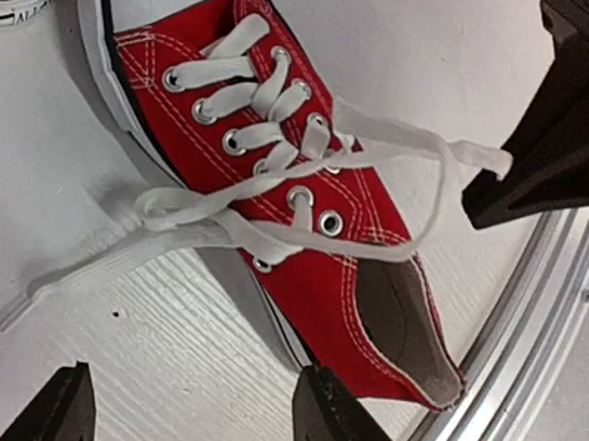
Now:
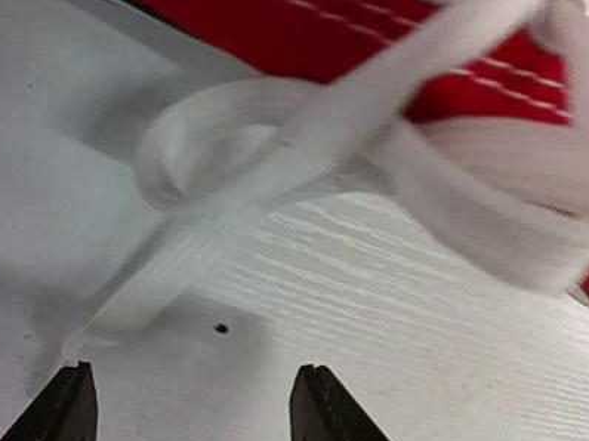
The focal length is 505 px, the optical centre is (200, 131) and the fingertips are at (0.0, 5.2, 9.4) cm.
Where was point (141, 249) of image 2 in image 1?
[98, 253]
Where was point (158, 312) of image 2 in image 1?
[88, 291]
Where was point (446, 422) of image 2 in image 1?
[217, 429]
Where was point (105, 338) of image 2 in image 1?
[60, 294]
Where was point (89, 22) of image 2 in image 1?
[116, 146]
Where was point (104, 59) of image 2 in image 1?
[115, 165]
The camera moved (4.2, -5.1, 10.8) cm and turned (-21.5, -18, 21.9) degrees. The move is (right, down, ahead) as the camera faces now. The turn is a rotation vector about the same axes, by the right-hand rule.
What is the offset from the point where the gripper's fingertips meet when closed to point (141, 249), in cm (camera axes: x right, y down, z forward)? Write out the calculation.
Match in image 1: (98, 253)
Lens distortion: small
Without the rotation = (98, 253) rotated by (21.5, 18, -21.9) degrees = (272, 62)
Disparity in y = 62 - 249 = -187 px
Pixels from centre = 62 - 131 = -69 px
Depth = (focal length * move down - pixels from centre * move ahead) / disparity = (505 * (-5.1) - (-69) * 10.8) / (-187) = (-2575.5 - (-745.2)) / (-187) = -1830.3 / (-187) = 9.8 cm
Right of the camera = (x - centre x) * depth / focal length = (141 - 200) * 9.8 / 505 = -1.1 cm
Down from the camera = (y - centre y) * depth / focal length = (249 - 131) * 9.8 / 505 = 2.3 cm
From the fingertips = (right, down, depth) - fingertips = (-1.1, 2.3, 9.8) - (0.0, 5.2, 9.4) = (-1.1, -2.9, 0.4) cm
Is that point where the fingertips would close? no
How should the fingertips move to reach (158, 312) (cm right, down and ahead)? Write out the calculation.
Match in image 1: (88, 291)
Lens distortion: small
Without the rotation = (88, 291) rotated by (21.5, 18, -21.9) degrees = (277, 98)
Disparity in y = 98 - 312 = -214 px
Pixels from centre = 98 - 131 = -33 px
Depth = (focal length * move down - pixels from centre * move ahead) / disparity = (505 * (-5.1) - (-33) * 10.8) / (-214) = (-2575.5 - (-356.4)) / (-214) = -2219.1 / (-214) = 10.4 cm
Right of the camera ≈ -0.9 cm
Down from the camera ≈ 3.9 cm
From the fingertips = (right, down, depth) - fingertips = (-0.9, 3.9, 10.4) - (0.0, 5.2, 9.4) = (-0.9, -1.3, 1.0) cm
Is that point where the fingertips would close? maybe
